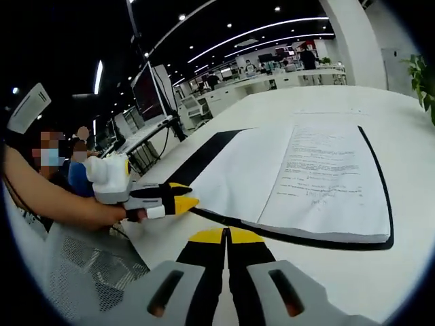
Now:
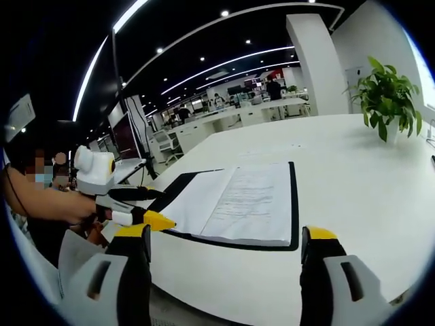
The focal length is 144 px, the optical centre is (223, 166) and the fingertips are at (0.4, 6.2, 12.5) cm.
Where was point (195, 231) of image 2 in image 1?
[249, 216]
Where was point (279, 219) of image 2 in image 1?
[375, 201]
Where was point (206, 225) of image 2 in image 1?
[267, 206]
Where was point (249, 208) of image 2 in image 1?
[331, 181]
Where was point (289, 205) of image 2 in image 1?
[379, 181]
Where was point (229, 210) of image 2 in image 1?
[301, 181]
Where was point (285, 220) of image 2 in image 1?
[381, 203]
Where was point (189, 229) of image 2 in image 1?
[238, 212]
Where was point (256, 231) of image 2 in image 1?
[351, 219]
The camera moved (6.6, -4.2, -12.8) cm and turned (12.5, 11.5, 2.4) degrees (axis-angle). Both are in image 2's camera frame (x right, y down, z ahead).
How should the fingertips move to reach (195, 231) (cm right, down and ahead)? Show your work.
Same point in image 1: (249, 216)
Lens distortion: too large to triangulate
Depth by eye ≈ 29.9 cm
Right of the camera ≈ -6.4 cm
Down from the camera ≈ 14.7 cm
Offset = (right, down, depth) − fingertips = (-6.4, 14.7, 29.9) − (0.4, 6.2, 12.5) = (-6.8, 8.5, 17.4) cm
Is that point where the fingertips would close? no
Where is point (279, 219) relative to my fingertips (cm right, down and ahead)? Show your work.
Same point in image 1: (375, 201)
Lens distortion: too large to triangulate
Depth by eye ≈ 25.3 cm
Right of the camera ≈ 10.9 cm
Down from the camera ≈ 10.4 cm
Offset = (right, down, depth) − fingertips = (10.9, 10.4, 25.3) − (0.4, 6.2, 12.5) = (10.5, 4.2, 12.8) cm
Is that point where the fingertips would close? no
